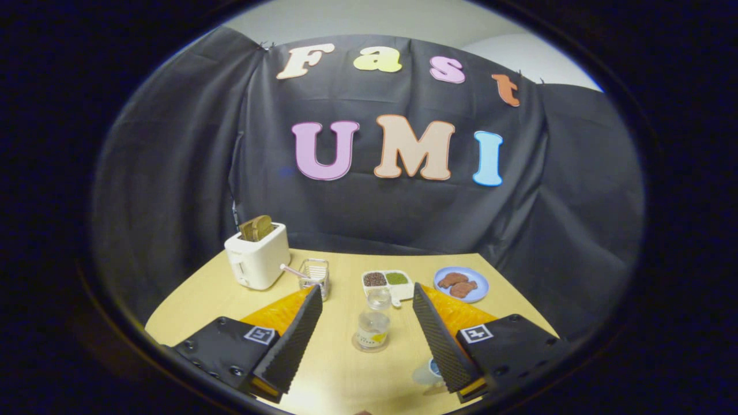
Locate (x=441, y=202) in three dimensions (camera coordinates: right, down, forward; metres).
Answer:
(0.317, -0.066, 0.839)

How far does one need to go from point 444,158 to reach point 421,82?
18.33 inches

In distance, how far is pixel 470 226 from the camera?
2.865 ft

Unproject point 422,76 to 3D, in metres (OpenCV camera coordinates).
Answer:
(0.243, -0.788, 0.663)

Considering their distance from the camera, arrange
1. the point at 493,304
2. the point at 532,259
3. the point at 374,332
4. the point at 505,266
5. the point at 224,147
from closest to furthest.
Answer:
1. the point at 374,332
2. the point at 493,304
3. the point at 224,147
4. the point at 532,259
5. the point at 505,266

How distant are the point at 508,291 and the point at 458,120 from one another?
86.3 cm

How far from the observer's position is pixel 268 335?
0.060m

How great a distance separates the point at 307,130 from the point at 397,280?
777 mm

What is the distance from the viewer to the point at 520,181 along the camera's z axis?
2.714ft

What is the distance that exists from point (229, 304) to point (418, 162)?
91.6cm

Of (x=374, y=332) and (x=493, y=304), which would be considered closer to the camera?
(x=374, y=332)

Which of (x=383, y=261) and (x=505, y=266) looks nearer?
(x=383, y=261)

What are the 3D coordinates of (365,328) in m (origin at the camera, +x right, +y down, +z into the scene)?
(-0.014, 0.224, 0.268)

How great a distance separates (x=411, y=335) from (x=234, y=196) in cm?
96.4

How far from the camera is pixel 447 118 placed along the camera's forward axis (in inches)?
28.75

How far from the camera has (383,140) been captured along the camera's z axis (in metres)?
0.753

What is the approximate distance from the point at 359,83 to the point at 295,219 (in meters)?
0.799

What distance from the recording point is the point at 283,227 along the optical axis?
55.2 cm

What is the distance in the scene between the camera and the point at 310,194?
0.806 metres

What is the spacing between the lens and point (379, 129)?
739 mm

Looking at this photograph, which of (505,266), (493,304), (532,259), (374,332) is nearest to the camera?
(374,332)

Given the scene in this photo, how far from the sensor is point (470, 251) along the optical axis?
90.7cm

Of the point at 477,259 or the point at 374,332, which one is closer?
the point at 374,332
